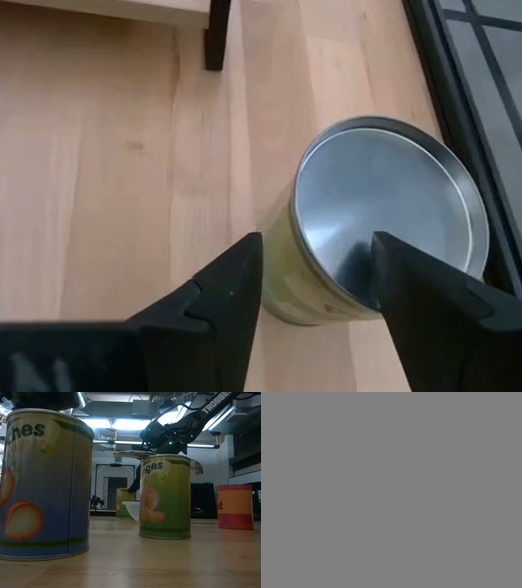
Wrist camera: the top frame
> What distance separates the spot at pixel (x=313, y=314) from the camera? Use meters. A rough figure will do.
approximately 0.14 meters
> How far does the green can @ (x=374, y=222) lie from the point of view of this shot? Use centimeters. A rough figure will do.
approximately 11 centimeters
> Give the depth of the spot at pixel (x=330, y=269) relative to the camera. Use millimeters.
approximately 104 millimeters
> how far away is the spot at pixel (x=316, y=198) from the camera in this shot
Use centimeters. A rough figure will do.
approximately 11 centimeters
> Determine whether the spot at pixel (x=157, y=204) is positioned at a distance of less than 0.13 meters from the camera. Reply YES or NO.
NO
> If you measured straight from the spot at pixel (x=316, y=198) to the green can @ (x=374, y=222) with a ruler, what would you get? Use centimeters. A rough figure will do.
approximately 2 centimeters
